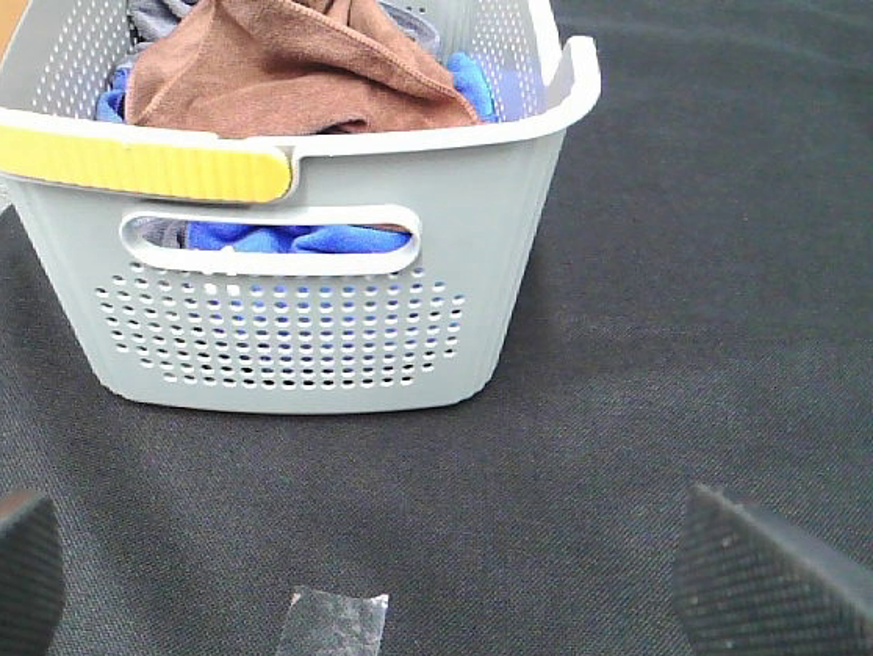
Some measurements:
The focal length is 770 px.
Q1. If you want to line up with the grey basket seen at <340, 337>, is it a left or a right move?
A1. Left

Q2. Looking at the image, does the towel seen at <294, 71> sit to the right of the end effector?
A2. Nope

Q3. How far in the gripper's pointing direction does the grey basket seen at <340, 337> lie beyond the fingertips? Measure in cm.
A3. 24.1 cm

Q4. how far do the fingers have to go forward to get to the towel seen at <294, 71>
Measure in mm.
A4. 391 mm

